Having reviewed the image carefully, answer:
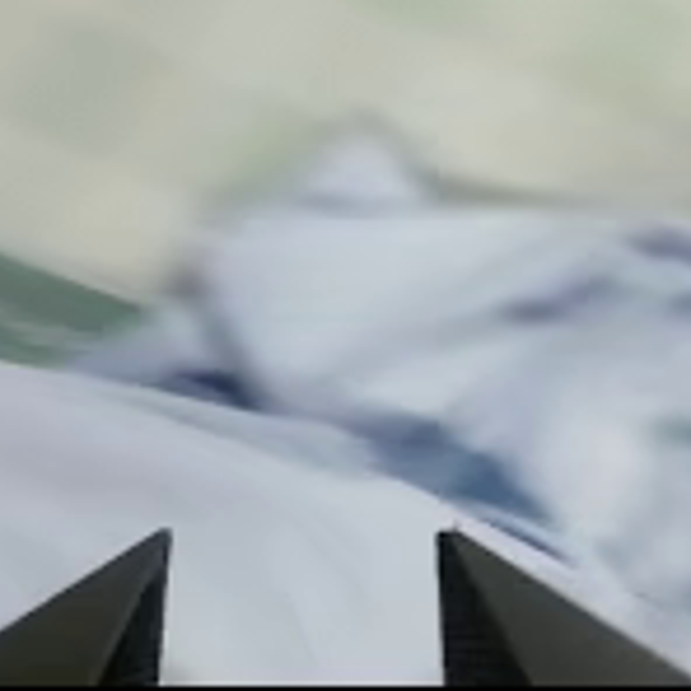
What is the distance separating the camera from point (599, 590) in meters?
0.371

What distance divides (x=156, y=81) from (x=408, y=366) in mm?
125

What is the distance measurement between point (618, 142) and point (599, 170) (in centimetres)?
1.1

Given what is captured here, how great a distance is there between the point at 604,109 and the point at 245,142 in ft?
0.394

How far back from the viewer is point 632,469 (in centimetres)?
37.0

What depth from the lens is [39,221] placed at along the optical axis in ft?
1.132

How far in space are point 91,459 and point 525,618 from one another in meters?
0.222

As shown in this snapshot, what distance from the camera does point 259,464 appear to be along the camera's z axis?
1.163 feet

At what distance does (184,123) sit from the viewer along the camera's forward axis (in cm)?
34.9

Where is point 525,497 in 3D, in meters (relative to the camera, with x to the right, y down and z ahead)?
(0.061, 0.051, 0.365)

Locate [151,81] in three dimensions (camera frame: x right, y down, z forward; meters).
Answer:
(-0.064, -0.087, 0.349)

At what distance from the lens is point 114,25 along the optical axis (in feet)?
1.142

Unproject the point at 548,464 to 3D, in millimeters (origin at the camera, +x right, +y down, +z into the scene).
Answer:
(69, 40, 365)

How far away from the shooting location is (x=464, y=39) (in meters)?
0.357

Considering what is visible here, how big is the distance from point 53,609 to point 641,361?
260mm

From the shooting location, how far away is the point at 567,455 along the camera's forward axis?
1.201 feet

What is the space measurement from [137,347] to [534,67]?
0.528 ft

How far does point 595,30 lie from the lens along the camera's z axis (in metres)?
0.359
